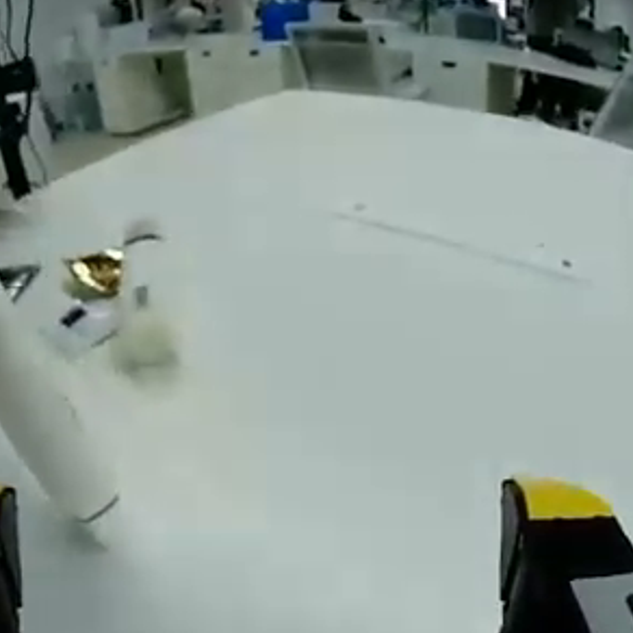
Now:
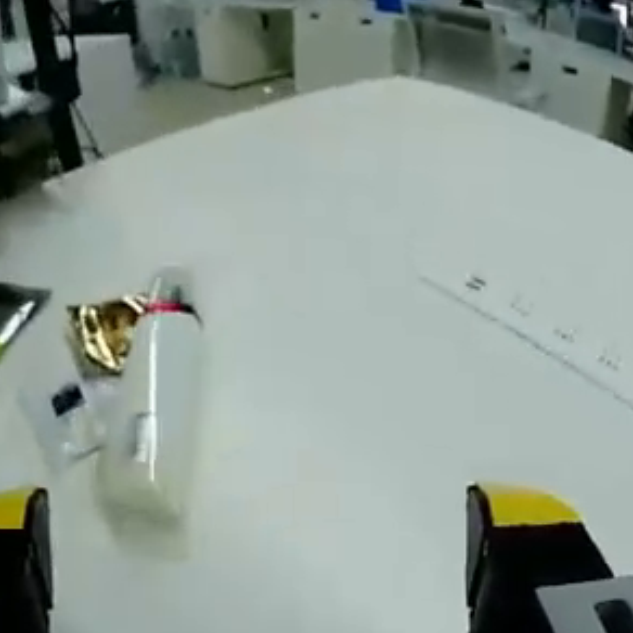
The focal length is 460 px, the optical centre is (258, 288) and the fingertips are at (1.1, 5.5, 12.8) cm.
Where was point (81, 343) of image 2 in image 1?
[77, 283]
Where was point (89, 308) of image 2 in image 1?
[79, 261]
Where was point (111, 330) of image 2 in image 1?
[99, 271]
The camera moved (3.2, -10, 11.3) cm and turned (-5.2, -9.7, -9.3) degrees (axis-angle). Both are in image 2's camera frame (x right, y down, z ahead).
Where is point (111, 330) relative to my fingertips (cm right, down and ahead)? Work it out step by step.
In image 1: (99, 271)
Lens distortion: small
Without the rotation = (99, 271) rotated by (5.2, 9.7, 9.3) degrees = (189, 212)
Shift in y = 212 - 330 = -118 px
Pixels from centre = 212 - 288 = -76 px
Depth = (focal length · move down - pixels from centre · move ahead) / shift = (460 · (-10) - (-76) · 11.3) / (-118) = (-4600 - (-858.8)) / (-118) = -3741.2 / (-118) = 31.7 cm
Right of the camera ≈ -10.5 cm
Down from the camera ≈ 3.0 cm
From the fingertips = (right, down, depth) - fingertips = (-10.5, 3.0, 31.7) - (1.1, 5.5, 12.8) = (-11.6, -2.5, 18.9) cm
Would closing now pinch that exact spot? no
